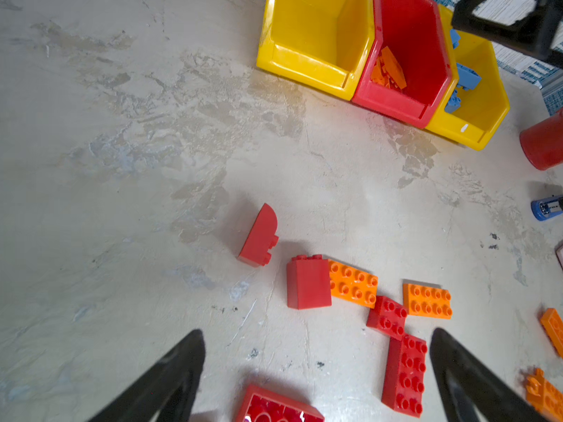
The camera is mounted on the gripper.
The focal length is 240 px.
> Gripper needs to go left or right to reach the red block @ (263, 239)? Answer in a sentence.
From the hand's current position, the red block @ (263, 239) is to the left.
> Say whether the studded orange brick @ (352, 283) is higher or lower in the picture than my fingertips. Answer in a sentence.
The studded orange brick @ (352, 283) is higher in the picture.
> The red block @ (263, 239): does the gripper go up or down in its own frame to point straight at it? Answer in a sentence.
In the gripper's frame, the vertical direction toward the red block @ (263, 239) is down.
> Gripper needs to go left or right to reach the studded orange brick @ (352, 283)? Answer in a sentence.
From the hand's current position, the studded orange brick @ (352, 283) is to the right.
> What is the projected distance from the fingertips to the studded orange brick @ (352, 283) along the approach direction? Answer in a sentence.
The studded orange brick @ (352, 283) lies ahead of the gripper tips, along the gripper axis, by 4.9 inches.
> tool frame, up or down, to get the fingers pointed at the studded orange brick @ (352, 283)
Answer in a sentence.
In the gripper's frame, pointing straight at the studded orange brick @ (352, 283) requires the gripper to move down.
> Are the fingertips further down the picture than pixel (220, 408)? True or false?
False.
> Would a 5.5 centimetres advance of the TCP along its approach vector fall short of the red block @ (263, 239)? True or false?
true
